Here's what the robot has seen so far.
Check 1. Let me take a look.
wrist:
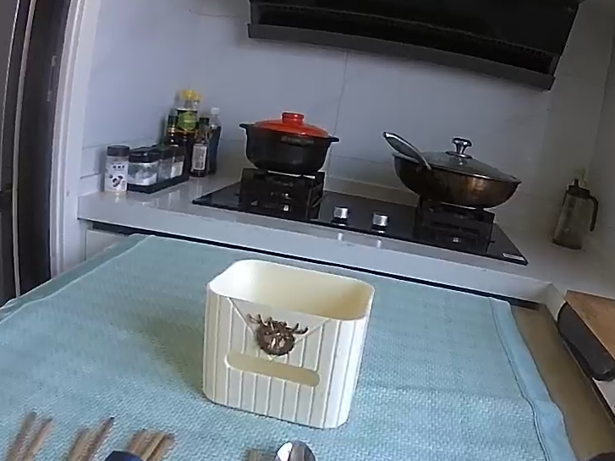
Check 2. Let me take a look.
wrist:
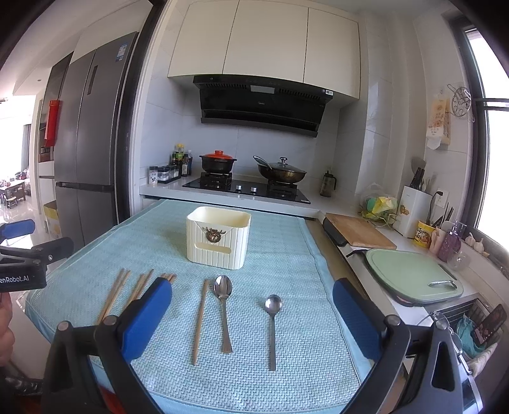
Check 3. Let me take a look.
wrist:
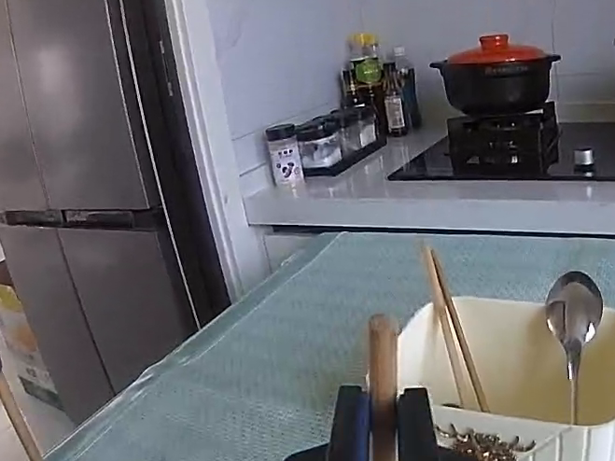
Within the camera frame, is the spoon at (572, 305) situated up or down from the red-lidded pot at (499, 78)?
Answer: down
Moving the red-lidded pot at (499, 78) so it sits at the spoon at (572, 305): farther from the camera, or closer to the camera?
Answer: closer
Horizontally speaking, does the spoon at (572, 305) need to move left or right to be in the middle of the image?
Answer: left
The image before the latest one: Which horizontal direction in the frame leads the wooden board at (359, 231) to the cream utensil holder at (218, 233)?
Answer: left
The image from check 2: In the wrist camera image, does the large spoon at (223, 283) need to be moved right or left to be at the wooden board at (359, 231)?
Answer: right
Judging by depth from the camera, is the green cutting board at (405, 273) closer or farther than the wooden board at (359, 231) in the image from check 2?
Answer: closer
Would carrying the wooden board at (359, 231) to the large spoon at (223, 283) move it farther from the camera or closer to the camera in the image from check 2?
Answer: closer
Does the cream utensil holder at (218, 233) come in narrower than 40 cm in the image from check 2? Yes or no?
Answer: yes
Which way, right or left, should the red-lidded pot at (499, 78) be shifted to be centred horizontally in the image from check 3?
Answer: left
